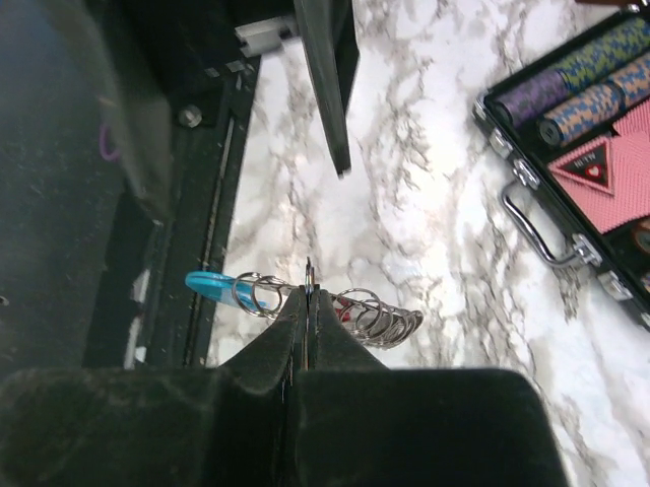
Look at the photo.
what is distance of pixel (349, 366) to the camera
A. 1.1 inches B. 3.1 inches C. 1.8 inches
B. 3.1 inches
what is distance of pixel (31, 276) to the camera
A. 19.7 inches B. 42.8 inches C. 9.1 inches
A. 19.7 inches
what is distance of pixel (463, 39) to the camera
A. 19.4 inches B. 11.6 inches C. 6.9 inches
A. 19.4 inches
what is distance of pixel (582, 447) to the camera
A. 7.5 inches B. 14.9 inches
B. 14.9 inches
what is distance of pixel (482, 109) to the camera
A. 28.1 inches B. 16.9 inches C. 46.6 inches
B. 16.9 inches
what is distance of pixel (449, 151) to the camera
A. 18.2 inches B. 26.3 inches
A. 18.2 inches
